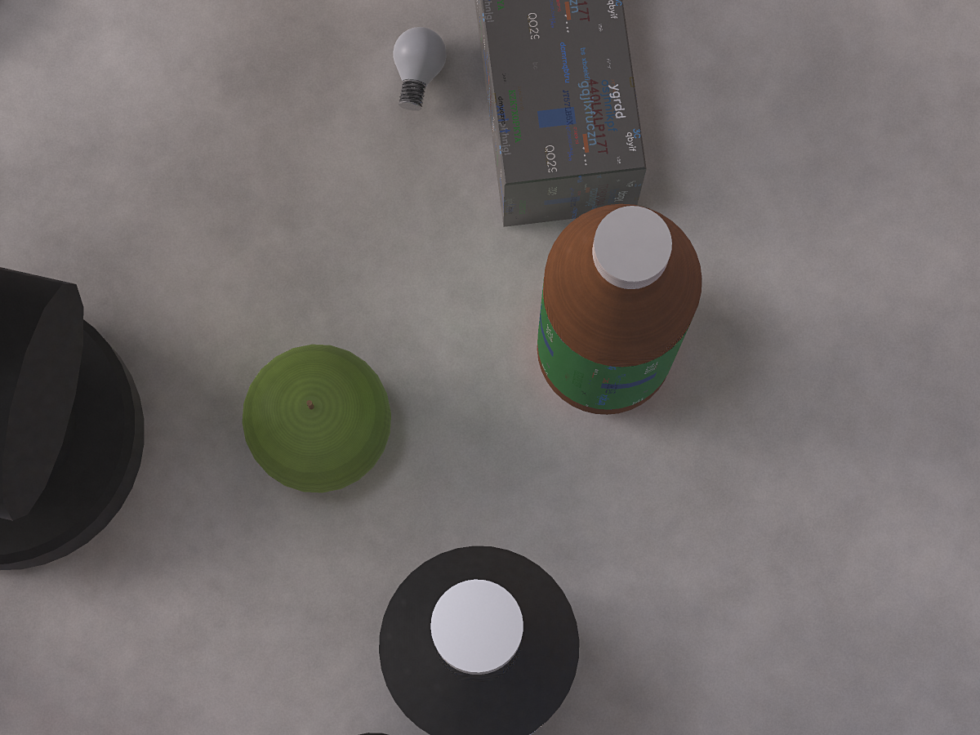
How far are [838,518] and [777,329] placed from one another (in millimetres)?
95

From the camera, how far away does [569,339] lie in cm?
86.3

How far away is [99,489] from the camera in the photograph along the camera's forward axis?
953 millimetres

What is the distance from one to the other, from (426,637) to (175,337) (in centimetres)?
30.8

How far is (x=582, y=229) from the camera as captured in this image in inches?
33.43

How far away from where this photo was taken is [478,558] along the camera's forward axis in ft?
2.566

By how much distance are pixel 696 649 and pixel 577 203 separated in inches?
8.52

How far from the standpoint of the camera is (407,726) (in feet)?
3.175

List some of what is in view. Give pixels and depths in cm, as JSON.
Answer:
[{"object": "bottle", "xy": [616, 307], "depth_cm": 83.1}]

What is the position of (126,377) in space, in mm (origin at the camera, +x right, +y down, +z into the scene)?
(-168, 5, 968)

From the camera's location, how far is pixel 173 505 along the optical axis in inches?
38.86

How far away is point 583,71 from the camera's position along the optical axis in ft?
3.114

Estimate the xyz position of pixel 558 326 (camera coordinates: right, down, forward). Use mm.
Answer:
(28, -17, 864)

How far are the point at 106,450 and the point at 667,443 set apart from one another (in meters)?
0.263

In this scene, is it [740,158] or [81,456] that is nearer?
[81,456]

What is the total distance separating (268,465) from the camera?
946mm

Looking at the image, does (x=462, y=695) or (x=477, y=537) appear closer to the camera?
(x=462, y=695)
